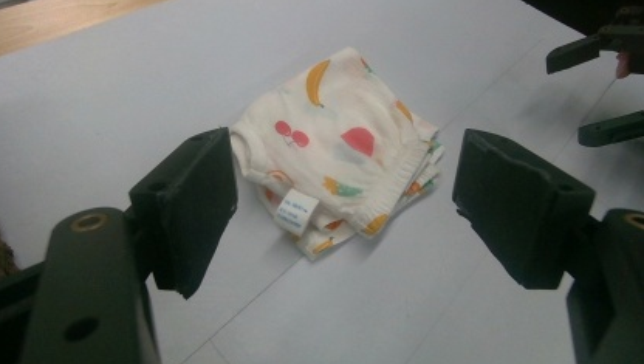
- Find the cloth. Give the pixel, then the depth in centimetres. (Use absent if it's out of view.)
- (339, 149), 26.3 centimetres
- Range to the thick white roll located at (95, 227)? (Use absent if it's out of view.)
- absent
